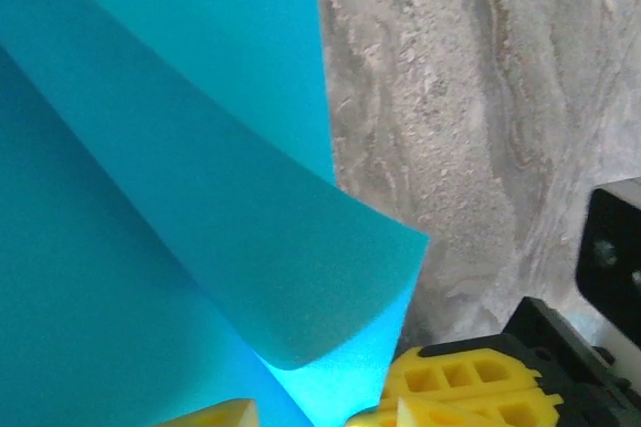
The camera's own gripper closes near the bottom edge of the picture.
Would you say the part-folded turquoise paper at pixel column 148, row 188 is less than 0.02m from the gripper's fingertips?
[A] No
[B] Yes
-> [A]
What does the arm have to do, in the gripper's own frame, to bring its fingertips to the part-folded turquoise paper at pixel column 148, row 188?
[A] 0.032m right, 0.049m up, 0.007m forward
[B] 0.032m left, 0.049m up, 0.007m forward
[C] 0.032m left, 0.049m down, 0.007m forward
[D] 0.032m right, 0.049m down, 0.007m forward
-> [B]
